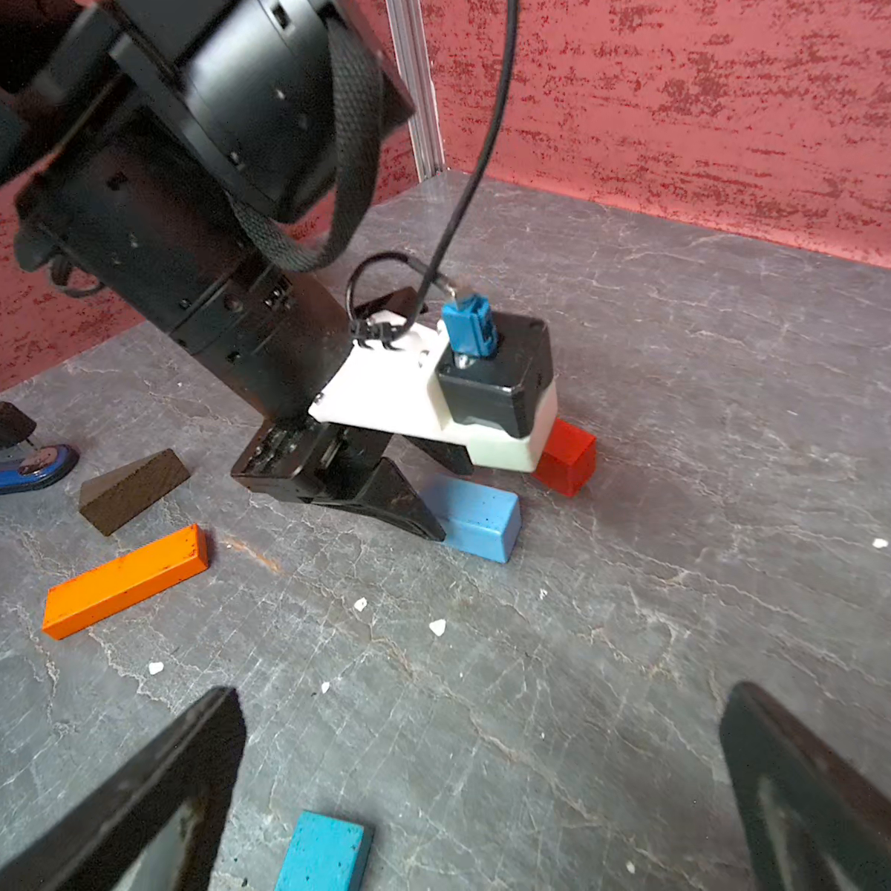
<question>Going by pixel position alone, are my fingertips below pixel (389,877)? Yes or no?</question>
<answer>No</answer>
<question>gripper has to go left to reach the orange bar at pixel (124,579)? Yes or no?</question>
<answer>Yes</answer>
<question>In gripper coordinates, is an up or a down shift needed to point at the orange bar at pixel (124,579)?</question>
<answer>Down</answer>
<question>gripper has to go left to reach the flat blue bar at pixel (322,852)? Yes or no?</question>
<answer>Yes</answer>
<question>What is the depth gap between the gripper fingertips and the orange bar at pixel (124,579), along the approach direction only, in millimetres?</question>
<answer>171 millimetres</answer>
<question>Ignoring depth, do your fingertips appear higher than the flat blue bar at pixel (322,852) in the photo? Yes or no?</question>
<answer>Yes</answer>
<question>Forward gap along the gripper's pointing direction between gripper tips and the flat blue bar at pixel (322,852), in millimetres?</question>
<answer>45 millimetres</answer>
